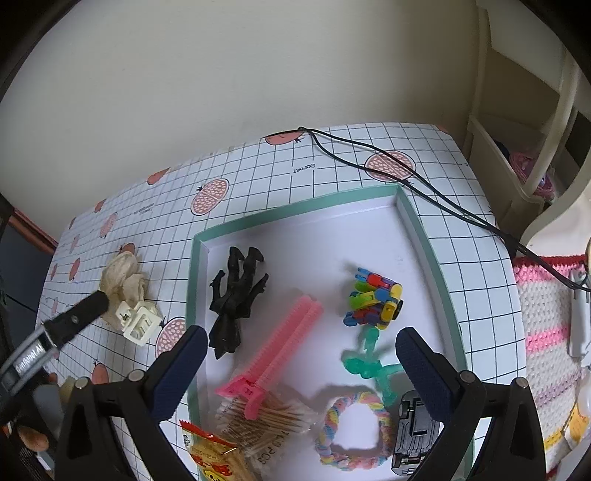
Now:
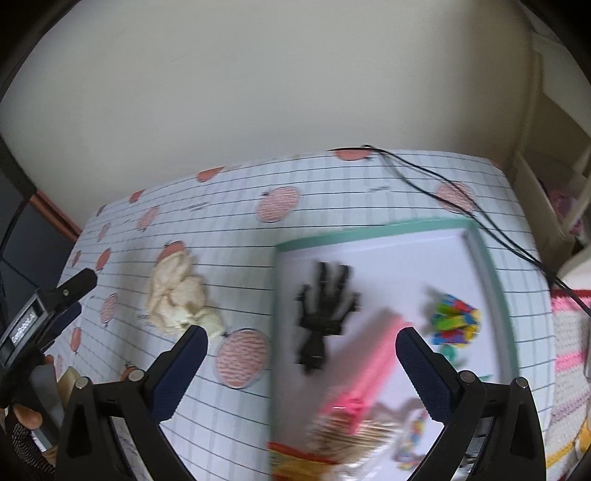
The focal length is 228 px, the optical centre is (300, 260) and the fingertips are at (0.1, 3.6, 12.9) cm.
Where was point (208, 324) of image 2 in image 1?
[147, 315]
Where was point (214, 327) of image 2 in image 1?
[152, 318]
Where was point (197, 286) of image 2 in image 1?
[139, 282]
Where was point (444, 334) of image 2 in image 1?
[358, 313]
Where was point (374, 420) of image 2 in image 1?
[282, 406]
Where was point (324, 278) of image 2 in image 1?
[233, 261]
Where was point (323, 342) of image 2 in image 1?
[234, 325]
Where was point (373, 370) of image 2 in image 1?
[277, 352]
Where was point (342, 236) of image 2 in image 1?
[257, 218]
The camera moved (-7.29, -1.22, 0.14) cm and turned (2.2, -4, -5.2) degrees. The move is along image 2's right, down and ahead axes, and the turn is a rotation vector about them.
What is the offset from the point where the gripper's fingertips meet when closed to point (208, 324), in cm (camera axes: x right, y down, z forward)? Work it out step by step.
Same point in image 1: (147, 315)
Lens distortion: too large to triangulate
Depth by eye ≈ 22.8 cm
Right of the camera ≈ -10.0 cm
Down from the camera ≈ 6.9 cm
Offset = (right, down, depth) − fingertips = (-10.0, 6.9, 22.8) − (0.1, 3.6, 12.9) = (-10.1, 3.3, 9.9) cm
Between the fingers? no
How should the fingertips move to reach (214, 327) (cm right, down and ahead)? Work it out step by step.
Same point in image 1: (152, 318)
Lens distortion: too large to triangulate
Depth by eye ≈ 23.3 cm
Right of the camera ≈ -9.6 cm
Down from the camera ≈ 7.4 cm
Offset = (right, down, depth) − fingertips = (-9.6, 7.4, 23.3) − (0.1, 3.6, 12.9) = (-9.7, 3.8, 10.4) cm
Between the fingers? no
